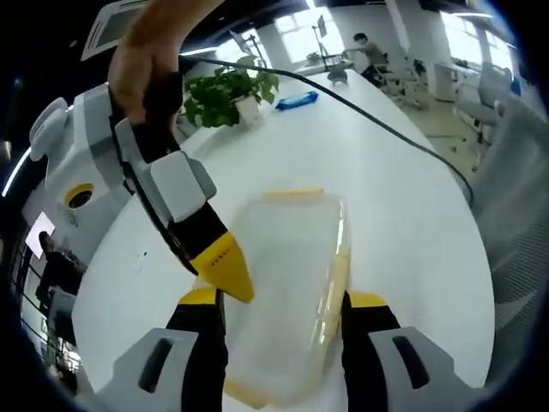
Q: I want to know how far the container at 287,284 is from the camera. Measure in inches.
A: Looks like 7.3in.
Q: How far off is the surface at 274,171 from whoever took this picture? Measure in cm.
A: Depth: 35.3cm.
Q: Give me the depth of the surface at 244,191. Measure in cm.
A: The depth is 34.0cm.
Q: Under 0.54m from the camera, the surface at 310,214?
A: Yes
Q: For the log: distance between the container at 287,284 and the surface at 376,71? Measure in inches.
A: I get 130.7in.
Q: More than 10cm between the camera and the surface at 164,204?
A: No
